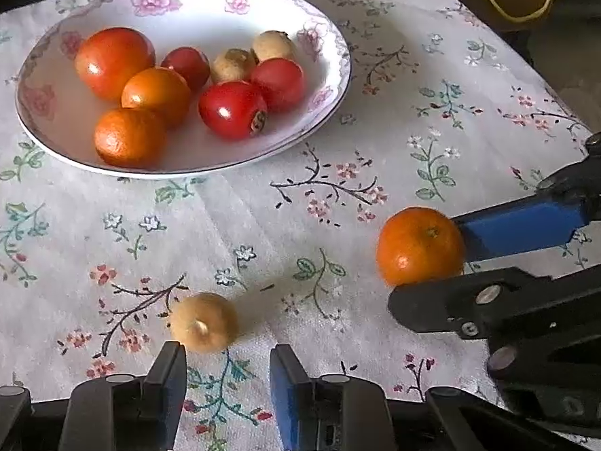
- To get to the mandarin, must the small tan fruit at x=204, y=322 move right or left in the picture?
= right
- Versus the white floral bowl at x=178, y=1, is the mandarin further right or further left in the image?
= right
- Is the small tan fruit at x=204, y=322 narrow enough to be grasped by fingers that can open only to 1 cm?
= no
